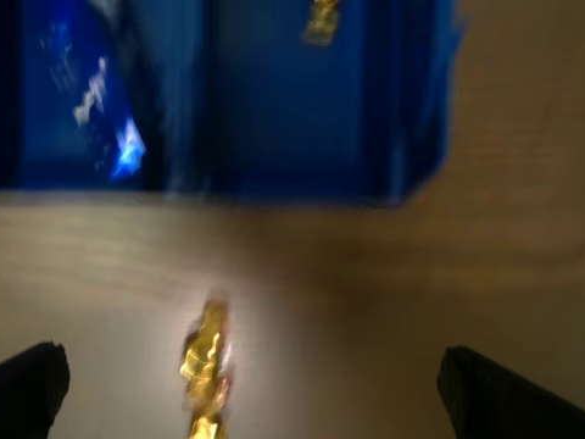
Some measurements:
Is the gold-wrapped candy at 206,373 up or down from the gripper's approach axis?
Down.

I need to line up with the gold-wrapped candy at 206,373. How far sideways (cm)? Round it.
3 centimetres to the left.

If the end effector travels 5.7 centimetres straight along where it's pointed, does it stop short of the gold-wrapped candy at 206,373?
Yes.

